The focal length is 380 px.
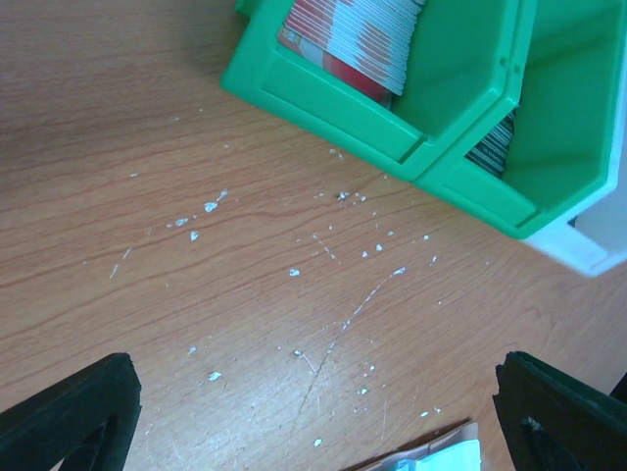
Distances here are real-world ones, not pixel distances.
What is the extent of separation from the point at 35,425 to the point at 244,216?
14.5 cm

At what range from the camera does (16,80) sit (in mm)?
149

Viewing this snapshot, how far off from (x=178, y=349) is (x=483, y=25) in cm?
22.4

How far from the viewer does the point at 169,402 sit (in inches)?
7.09

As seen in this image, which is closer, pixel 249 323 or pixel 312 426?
pixel 249 323

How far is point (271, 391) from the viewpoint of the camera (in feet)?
0.683

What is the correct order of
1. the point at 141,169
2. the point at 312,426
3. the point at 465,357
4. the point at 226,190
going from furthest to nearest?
the point at 465,357 → the point at 312,426 → the point at 226,190 → the point at 141,169

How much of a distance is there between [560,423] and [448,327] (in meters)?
0.224

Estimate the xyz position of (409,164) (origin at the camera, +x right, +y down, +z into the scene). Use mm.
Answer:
(54, -39, 210)

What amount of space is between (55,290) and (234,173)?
0.312ft

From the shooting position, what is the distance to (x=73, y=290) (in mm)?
160

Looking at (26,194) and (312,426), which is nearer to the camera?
(26,194)

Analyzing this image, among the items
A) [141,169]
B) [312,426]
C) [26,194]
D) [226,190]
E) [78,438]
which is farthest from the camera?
[312,426]

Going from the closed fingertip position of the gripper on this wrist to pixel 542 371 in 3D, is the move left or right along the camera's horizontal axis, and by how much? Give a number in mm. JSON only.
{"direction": "right", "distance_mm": 47}

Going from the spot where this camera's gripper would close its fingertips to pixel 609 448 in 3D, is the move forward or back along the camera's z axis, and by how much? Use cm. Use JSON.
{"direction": "back", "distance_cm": 3.5}

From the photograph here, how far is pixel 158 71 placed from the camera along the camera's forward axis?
0.177 metres

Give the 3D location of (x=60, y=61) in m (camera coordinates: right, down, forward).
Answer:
(-0.104, -0.073, 0.157)

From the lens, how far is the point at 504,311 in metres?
0.323

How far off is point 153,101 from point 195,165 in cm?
3.4

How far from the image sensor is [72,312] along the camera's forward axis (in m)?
0.159

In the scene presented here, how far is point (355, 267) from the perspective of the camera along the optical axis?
0.783 ft

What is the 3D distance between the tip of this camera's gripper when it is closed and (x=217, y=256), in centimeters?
11.1

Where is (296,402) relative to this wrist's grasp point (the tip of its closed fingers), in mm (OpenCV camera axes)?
(-9, 59, 121)

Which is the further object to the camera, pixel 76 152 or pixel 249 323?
pixel 249 323

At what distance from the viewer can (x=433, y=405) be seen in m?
0.276

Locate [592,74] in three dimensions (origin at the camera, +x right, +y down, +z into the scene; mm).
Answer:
(199, -114, 267)
